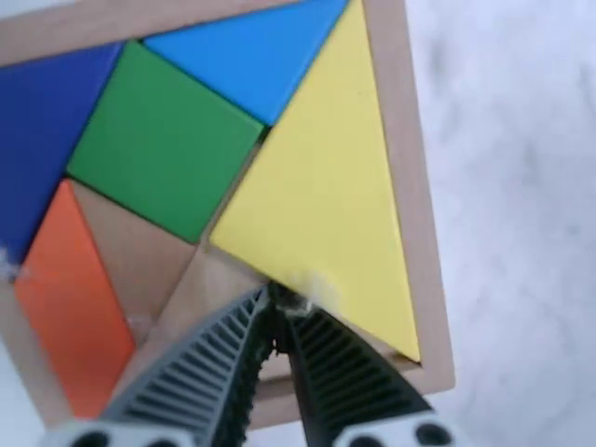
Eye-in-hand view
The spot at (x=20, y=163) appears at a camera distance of ten centimetres.
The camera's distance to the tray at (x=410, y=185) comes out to eleven centimetres.
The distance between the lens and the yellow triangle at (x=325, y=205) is eleven centimetres.
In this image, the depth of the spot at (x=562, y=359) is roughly thirteen centimetres.
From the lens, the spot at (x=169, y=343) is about twelve centimetres away.
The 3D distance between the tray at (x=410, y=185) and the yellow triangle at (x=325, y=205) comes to two centimetres.
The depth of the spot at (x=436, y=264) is twelve centimetres.
